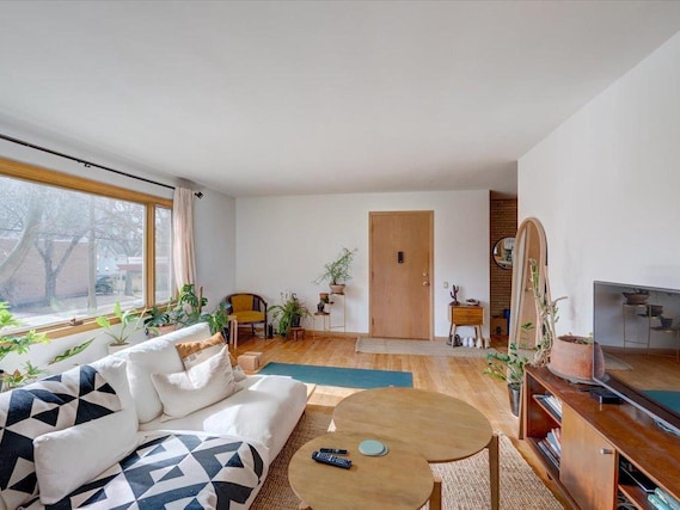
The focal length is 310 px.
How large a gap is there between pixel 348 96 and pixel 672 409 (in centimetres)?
214

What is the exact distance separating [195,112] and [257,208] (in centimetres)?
345

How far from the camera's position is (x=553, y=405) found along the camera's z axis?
1976mm

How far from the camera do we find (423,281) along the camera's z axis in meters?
5.06

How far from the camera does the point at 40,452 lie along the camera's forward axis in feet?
3.91

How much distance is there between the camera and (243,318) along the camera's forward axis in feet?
15.7

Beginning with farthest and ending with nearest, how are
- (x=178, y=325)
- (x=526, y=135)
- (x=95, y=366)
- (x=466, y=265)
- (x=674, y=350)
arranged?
1. (x=466, y=265)
2. (x=178, y=325)
3. (x=526, y=135)
4. (x=95, y=366)
5. (x=674, y=350)

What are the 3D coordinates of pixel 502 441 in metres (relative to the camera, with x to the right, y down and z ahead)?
(1.16, 1.34, 2.32)

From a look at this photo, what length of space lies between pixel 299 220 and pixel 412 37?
4109 mm

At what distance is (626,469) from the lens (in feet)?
4.44

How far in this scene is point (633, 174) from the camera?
1.75 meters

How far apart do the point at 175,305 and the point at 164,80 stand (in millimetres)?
2890

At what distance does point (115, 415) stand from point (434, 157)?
10.7 feet

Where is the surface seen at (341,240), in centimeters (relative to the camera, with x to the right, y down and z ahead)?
(1, -24, 527)

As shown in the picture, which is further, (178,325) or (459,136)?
(178,325)

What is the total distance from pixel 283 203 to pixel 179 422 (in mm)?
4092

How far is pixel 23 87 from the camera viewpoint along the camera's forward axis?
5.70 feet

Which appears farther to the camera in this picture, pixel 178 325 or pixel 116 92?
pixel 178 325

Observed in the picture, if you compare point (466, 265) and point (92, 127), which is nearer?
point (92, 127)

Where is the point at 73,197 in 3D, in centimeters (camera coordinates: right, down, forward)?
(-252, -54, 284)

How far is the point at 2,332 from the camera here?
2.27m

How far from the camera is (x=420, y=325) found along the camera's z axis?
506cm

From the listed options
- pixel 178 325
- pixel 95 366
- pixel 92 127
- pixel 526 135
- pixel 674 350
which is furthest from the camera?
pixel 178 325
